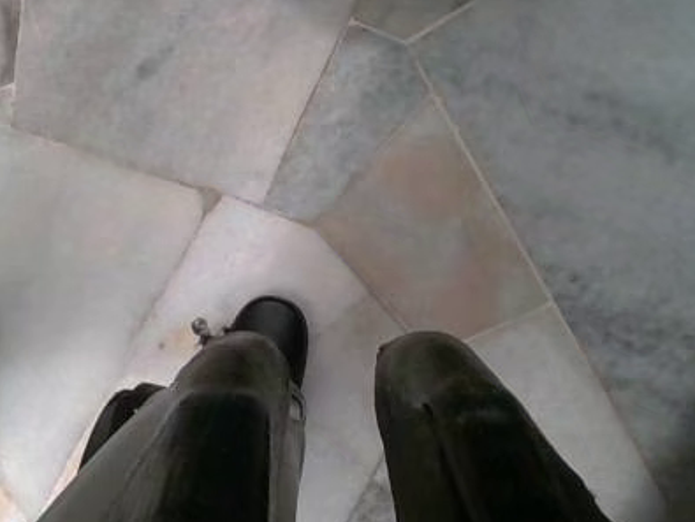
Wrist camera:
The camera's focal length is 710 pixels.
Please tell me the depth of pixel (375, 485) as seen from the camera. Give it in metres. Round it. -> roughly 0.64 metres
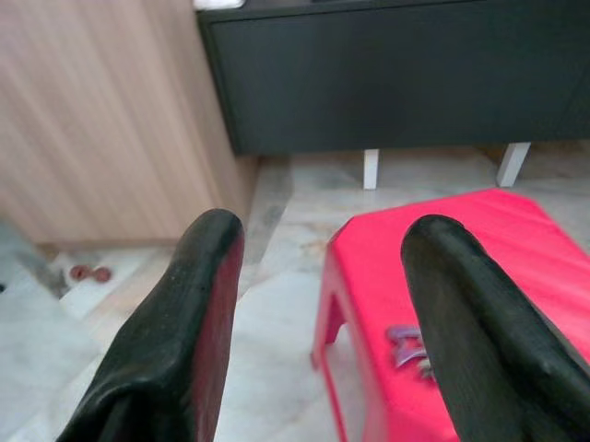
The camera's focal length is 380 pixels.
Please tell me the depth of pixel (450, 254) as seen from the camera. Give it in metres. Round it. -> roughly 0.08 metres
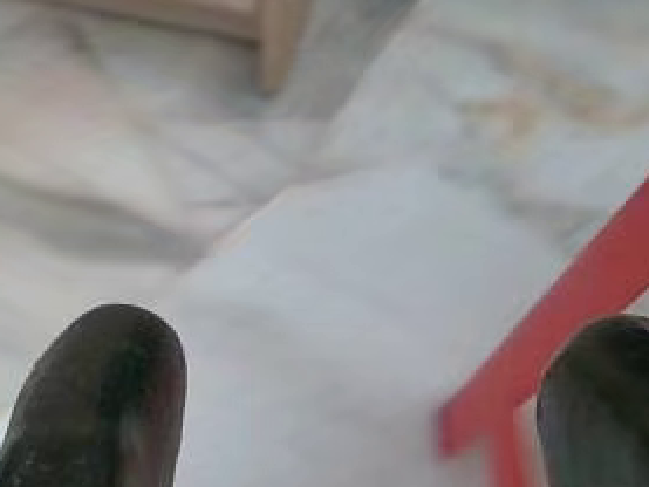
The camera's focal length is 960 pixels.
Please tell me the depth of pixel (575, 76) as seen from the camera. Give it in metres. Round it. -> roughly 0.91 metres
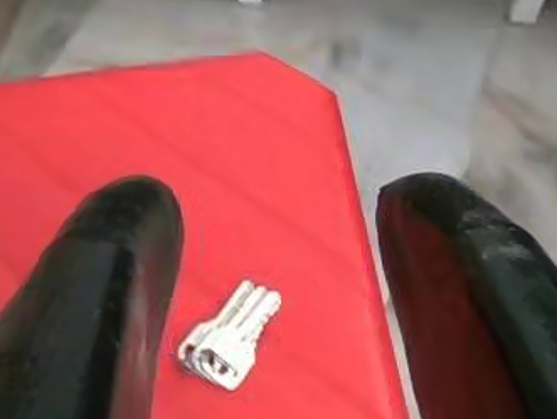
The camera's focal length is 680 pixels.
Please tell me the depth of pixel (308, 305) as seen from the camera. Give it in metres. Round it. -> roughly 0.30 metres
